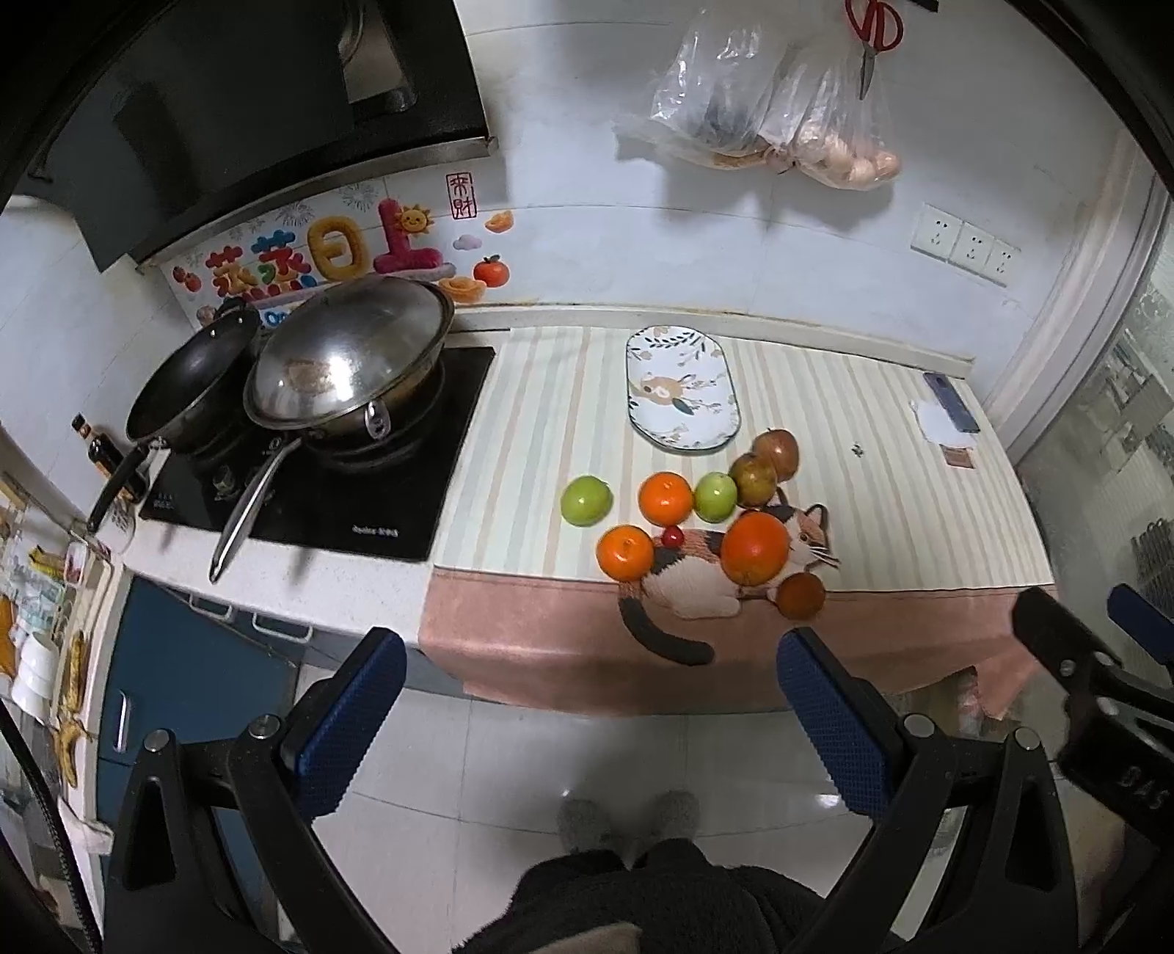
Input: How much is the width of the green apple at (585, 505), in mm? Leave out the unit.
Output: 55
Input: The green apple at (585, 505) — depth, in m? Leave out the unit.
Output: 0.510
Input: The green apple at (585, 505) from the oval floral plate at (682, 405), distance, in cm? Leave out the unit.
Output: 23.3
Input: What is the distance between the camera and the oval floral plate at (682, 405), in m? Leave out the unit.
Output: 0.631
